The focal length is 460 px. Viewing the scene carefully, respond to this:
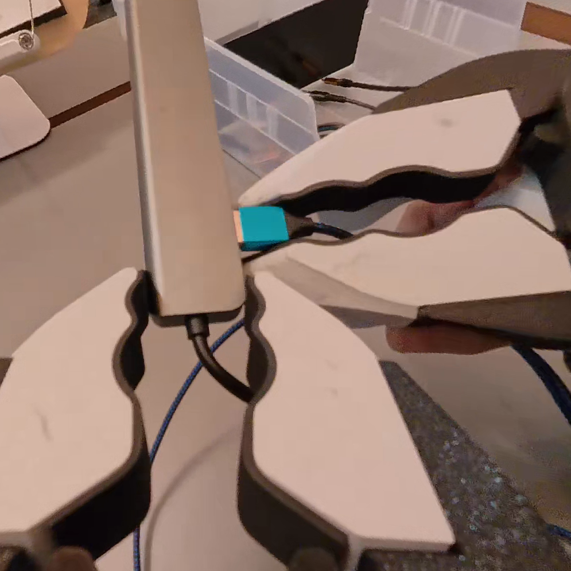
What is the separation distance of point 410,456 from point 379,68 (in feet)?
1.620

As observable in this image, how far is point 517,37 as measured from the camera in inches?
16.31

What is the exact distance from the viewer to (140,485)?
7.0 cm

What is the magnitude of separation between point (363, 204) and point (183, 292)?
0.069 meters

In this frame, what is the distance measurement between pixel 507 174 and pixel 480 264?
48 mm

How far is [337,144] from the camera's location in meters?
0.156

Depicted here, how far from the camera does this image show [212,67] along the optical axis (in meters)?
0.368

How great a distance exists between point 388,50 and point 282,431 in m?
0.487

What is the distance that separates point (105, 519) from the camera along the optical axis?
63 millimetres

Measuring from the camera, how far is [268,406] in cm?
8.1

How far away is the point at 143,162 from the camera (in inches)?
5.71

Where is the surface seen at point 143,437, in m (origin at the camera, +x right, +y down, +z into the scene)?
(-0.024, 0.025, 0.071)

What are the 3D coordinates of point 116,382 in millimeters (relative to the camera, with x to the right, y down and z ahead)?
(-32, 18, 81)

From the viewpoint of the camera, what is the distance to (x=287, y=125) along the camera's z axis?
1.108 feet

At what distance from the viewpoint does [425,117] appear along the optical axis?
0.523ft

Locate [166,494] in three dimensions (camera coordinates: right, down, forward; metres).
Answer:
(-0.067, 0.116, 0.240)
